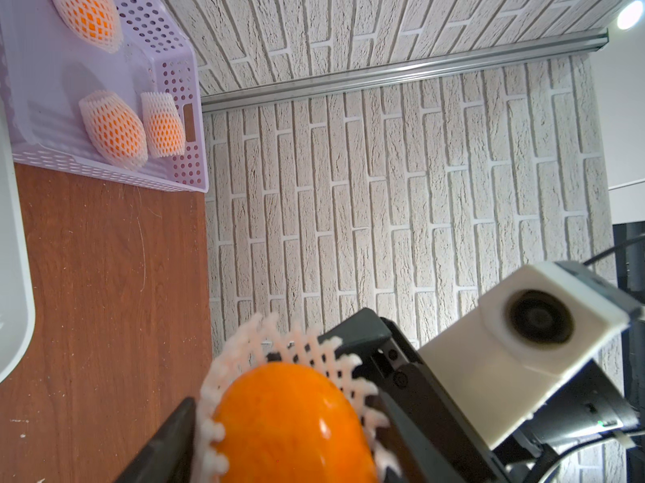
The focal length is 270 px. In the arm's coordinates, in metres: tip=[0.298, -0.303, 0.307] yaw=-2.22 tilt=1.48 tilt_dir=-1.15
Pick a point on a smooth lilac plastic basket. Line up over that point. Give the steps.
Smooth lilac plastic basket: at (47, 69)
Where the gripper would land: (287, 403)
Gap right in the picture ≈ -0.011 m
Gap up in the picture ≈ 0.326 m
Picture right, in the arm's axes = (cos(yaw), sin(yaw)) = (cos(-2.22), sin(-2.22)) = (-0.605, -0.797)
Picture up, in the arm's axes = (-sin(yaw), cos(yaw)) = (0.797, -0.605)
Move = gap right × picture right + gap up × picture up = -0.011 × (-0.605, -0.797) + 0.326 × (0.797, -0.605) = (0.266, -0.188) m
Target = tip + move = (0.298, -0.303) + (0.266, -0.188) = (0.564, -0.491) m
Distance to move = √(0.266² + (-0.188)²) = 0.326 m
Lined up before moving (within 0.02 m)? 0.326 ≥ 0.02, so no
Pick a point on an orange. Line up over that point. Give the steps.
Orange: at (289, 418)
Where the gripper would land: (287, 403)
Gap right in the picture ≈ -0.021 m
Gap up in the picture ≈ -0.006 m
Picture right, in the arm's axes = (cos(yaw), sin(yaw)) = (cos(-2.22), sin(-2.22)) = (-0.605, -0.797)
Picture up, in the arm's axes = (-sin(yaw), cos(yaw)) = (0.797, -0.605)
Move = gap right × picture right + gap up × picture up = -0.021 × (-0.605, -0.797) + (-0.006) × (0.797, -0.605) = (0.008, 0.020) m
Target = tip + move = (0.298, -0.303) + (0.008, 0.020) = (0.306, -0.283) m
Distance to move = √(0.008² + 0.020²) = 0.022 m
Lined up before moving (within 0.02 m)? 0.022 ≥ 0.02, so no
